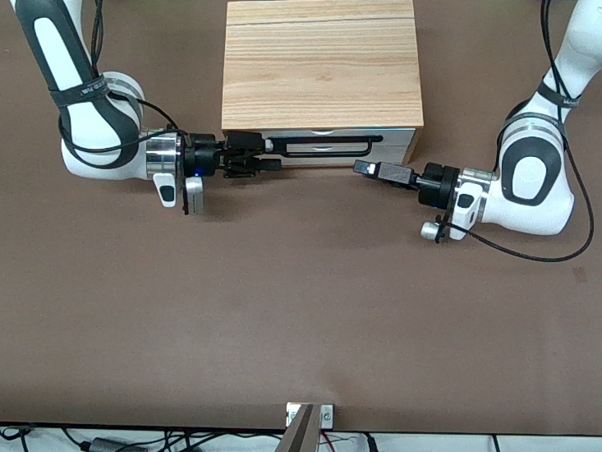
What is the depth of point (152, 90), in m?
1.183
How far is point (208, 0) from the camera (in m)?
1.255
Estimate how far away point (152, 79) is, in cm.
119.0
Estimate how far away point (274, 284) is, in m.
1.044
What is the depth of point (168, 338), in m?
1.011
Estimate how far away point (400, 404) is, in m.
0.976
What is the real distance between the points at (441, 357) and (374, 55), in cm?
57.1
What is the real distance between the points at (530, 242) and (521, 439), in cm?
36.1
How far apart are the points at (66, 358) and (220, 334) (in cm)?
28.8
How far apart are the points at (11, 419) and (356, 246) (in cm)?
70.2
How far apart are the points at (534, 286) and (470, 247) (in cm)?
13.9
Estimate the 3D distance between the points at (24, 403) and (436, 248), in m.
0.819
